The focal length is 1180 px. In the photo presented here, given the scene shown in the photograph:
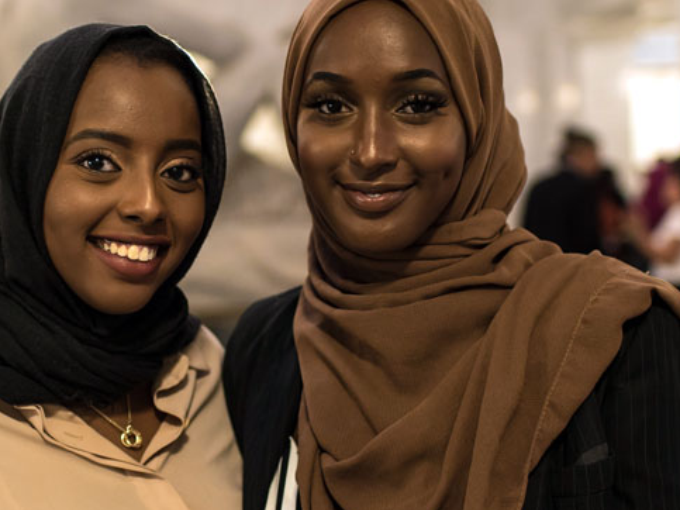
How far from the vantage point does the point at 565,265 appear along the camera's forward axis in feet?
4.76

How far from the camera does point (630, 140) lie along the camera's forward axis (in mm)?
16570

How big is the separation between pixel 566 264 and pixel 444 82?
0.27m

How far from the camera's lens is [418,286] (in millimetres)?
1513

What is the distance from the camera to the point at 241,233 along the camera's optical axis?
3.79 meters

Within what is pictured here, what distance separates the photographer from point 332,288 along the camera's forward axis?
1.60 m

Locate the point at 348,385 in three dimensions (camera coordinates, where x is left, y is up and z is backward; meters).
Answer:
(-0.01, -0.17, -1.50)

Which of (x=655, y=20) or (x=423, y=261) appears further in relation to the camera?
(x=655, y=20)

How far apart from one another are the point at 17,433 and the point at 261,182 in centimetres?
250

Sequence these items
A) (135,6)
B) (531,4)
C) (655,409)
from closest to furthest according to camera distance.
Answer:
1. (655,409)
2. (135,6)
3. (531,4)

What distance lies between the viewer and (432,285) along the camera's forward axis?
1.49 meters

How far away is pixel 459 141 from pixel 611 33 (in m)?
13.6

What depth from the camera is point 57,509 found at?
143 cm

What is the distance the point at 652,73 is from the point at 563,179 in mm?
14145

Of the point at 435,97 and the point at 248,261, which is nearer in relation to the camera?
the point at 435,97

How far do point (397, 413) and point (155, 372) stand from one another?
0.35 m

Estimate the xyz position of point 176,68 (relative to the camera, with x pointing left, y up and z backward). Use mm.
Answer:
(217, 248, -1559)

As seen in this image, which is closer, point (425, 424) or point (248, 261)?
point (425, 424)

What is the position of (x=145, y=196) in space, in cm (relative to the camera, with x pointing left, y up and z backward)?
(25, 7, -149)

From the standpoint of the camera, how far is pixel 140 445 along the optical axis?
5.21 ft

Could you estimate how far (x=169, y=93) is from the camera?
1.53 meters

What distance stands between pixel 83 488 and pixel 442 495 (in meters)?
0.45

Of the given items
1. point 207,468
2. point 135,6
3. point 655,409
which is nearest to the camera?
point 655,409
